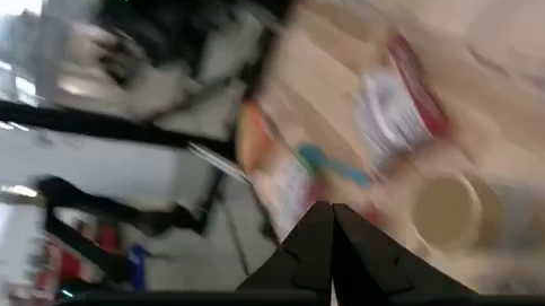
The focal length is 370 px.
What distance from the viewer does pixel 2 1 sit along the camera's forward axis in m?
3.221

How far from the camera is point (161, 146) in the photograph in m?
0.851

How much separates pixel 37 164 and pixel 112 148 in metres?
0.678

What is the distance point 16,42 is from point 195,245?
95.53 inches

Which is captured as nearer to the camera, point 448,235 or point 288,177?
point 448,235

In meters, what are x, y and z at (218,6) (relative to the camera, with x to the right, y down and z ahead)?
(-0.075, -0.206, 0.520)

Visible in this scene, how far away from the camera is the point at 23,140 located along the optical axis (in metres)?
3.645

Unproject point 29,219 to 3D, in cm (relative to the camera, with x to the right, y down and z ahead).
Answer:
(-214.9, 59.3, 338.2)

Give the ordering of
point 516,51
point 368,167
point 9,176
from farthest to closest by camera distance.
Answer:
point 9,176
point 368,167
point 516,51

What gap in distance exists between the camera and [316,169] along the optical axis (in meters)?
0.586

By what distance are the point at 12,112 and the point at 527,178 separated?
84.5cm

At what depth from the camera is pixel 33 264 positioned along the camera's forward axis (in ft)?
10.986

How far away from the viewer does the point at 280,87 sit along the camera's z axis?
0.741 meters

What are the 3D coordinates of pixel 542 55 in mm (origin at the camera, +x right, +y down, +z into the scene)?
(237, -86, 304)

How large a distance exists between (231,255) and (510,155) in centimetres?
282.6

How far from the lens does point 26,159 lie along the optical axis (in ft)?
12.097

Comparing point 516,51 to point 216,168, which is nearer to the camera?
point 516,51

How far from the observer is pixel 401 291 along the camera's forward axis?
56mm

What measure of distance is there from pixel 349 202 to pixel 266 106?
0.350 metres

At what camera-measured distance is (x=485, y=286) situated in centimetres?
31.8

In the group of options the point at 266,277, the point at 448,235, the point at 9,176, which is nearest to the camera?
the point at 266,277

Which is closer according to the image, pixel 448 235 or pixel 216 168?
pixel 448 235

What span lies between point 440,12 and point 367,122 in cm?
15.1
